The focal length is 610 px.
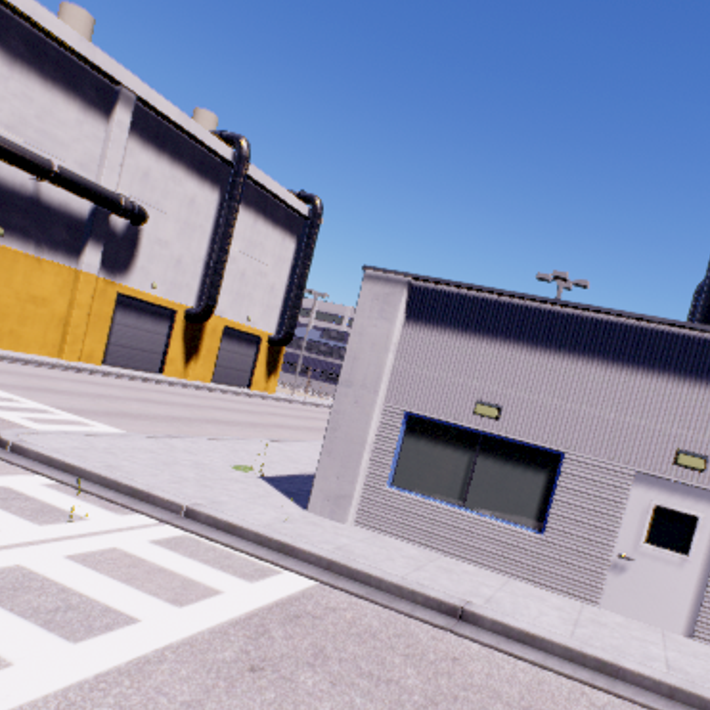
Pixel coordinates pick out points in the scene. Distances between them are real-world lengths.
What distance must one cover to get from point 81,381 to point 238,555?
886 inches

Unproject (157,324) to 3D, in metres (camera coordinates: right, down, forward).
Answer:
(-12.68, -1.68, 42.15)

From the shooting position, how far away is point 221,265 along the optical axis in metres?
43.0

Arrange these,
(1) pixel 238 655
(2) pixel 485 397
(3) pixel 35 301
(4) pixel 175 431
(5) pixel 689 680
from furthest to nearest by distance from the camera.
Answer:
(3) pixel 35 301
(4) pixel 175 431
(2) pixel 485 397
(5) pixel 689 680
(1) pixel 238 655

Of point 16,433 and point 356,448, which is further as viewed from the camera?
point 16,433

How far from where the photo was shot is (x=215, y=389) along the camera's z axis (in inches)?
1709

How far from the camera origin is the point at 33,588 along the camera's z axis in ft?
21.9

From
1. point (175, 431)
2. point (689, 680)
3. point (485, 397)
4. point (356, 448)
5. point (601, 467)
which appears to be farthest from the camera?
point (175, 431)

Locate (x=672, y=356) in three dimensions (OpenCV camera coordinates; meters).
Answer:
(5.28, 0.05, 9.76)

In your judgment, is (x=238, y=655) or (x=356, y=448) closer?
(x=238, y=655)

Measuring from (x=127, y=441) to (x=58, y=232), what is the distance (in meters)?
23.2

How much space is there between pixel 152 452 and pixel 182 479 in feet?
8.04

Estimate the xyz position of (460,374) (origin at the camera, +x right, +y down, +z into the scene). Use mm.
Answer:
(1990, 403, 11286)

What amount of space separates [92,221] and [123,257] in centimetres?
316

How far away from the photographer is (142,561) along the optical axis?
8.13 m

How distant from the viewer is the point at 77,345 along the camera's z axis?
3607cm

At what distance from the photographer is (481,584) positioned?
31.2 feet

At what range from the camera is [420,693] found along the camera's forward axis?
19.5 ft

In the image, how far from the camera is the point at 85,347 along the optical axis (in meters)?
37.1

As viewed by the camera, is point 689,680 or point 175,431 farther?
point 175,431

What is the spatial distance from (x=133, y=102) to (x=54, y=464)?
30154 mm

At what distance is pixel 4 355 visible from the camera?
3005cm

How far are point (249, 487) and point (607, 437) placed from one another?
7396 millimetres
